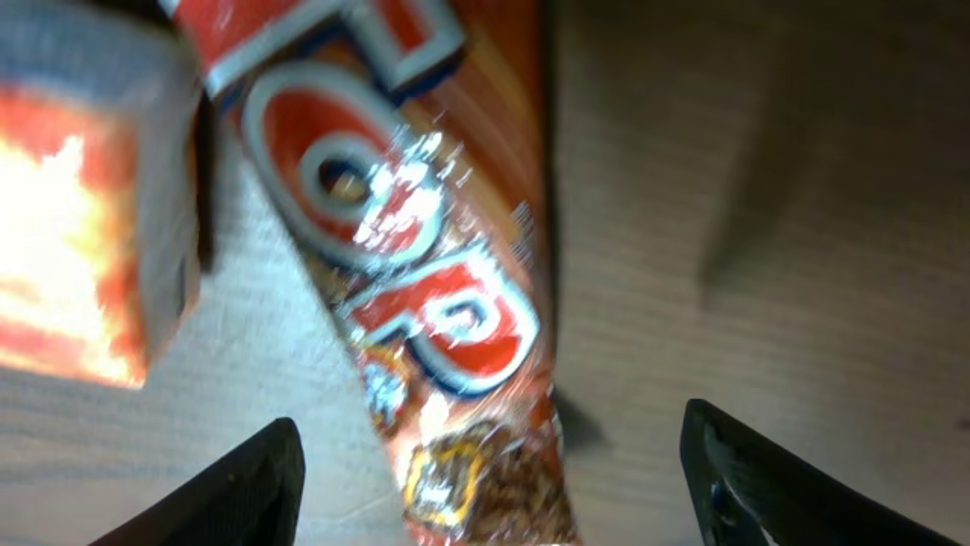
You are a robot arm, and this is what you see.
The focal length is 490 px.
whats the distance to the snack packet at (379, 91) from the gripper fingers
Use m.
0.068 m.

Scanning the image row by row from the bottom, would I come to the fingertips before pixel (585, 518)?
No.

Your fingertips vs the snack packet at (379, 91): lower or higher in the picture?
Lower.

